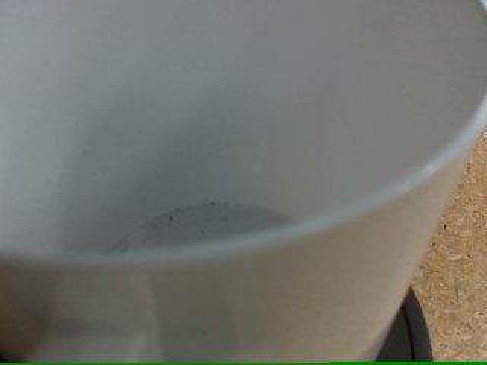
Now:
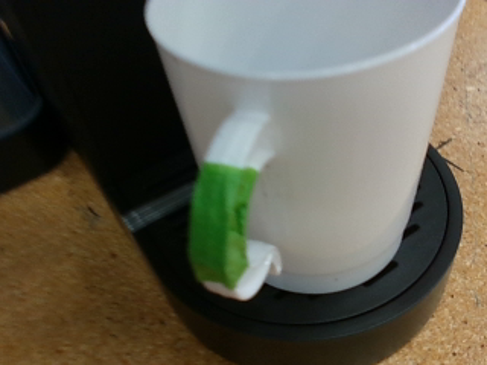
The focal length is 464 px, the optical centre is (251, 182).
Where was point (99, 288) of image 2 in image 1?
out of view
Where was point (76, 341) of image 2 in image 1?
out of view
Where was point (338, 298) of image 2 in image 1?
out of view
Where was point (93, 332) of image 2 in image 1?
out of view
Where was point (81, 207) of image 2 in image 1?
out of view
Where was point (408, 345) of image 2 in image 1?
out of view
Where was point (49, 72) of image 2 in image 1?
out of view
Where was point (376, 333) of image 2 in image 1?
out of view
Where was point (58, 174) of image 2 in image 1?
out of view
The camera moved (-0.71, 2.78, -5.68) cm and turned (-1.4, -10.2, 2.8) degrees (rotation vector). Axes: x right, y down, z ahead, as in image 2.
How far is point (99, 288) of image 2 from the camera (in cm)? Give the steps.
Match in image 1: out of view, so can't triangulate
Depth by eye ≈ 19.4 cm
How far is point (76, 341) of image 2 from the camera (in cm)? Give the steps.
Match in image 1: out of view, so can't triangulate
Depth by eye ≈ 18.0 cm
